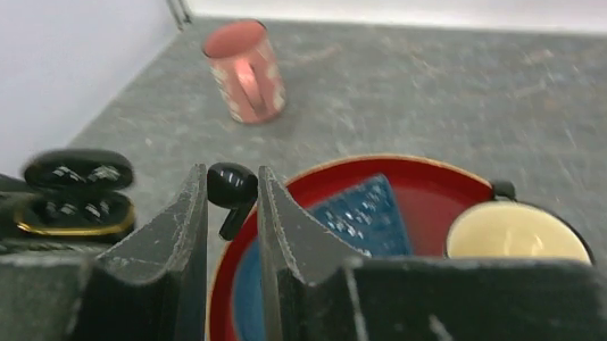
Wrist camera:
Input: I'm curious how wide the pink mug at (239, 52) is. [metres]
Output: 0.079 m.
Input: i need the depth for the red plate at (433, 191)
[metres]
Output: 0.449 m.
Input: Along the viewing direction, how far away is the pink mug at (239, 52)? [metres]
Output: 0.588 m.
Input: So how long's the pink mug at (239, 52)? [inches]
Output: 5.4 in.
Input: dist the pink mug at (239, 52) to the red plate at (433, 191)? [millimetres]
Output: 290 mm.
